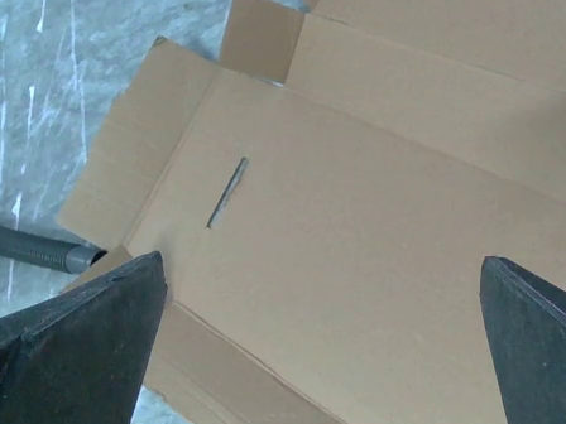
Sideways, where's the black ribbed plastic hose compared to the fingertips? Roughly is fine.
9 in to the left.
